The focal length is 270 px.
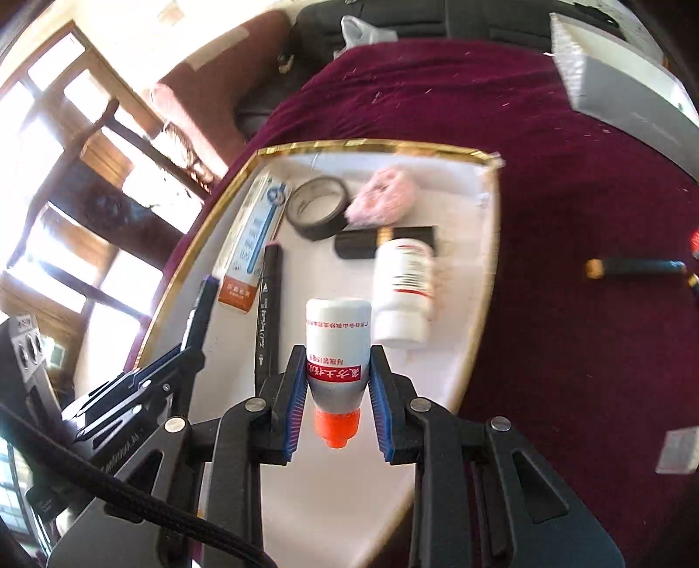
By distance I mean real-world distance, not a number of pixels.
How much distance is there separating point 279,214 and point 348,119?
163 millimetres

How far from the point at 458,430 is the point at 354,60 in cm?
55.5

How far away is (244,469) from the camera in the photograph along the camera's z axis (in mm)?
53

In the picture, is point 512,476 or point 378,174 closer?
point 512,476

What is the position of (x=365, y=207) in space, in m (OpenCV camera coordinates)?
(0.021, -0.058, 0.186)

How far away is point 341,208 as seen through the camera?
7.97 inches

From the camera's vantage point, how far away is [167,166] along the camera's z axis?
0.53 metres

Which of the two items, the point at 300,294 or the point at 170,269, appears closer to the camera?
the point at 300,294

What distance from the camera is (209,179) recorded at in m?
1.31

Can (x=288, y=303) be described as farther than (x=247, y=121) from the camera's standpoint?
No

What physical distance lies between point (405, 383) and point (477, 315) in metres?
0.06

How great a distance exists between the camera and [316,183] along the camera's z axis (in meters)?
0.23

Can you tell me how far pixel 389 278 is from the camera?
150mm

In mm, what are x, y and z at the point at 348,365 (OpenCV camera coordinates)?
(5, 30, 102)

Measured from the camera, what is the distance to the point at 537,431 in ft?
0.36

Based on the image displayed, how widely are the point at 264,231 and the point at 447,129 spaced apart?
21.4 centimetres

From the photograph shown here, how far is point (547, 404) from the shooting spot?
0.12m
